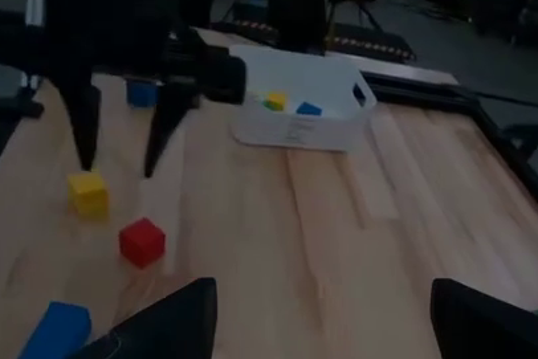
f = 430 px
To avoid the red cube at 141,240, the gripper should sidestep right.
The sideways direction that takes the gripper toward the yellow cube at 86,191 is left.
